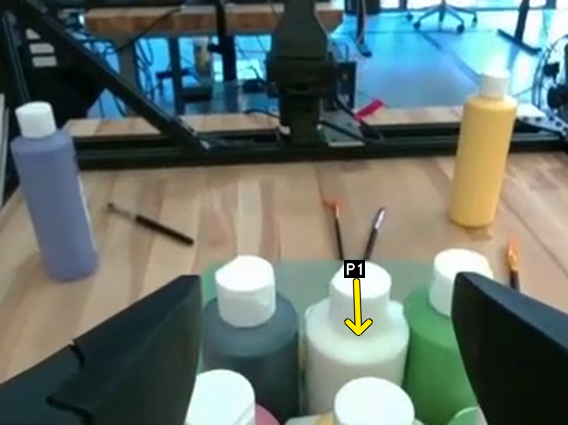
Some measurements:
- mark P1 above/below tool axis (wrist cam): 82 mm down
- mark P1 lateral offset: 21 mm right
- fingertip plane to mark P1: 113 mm
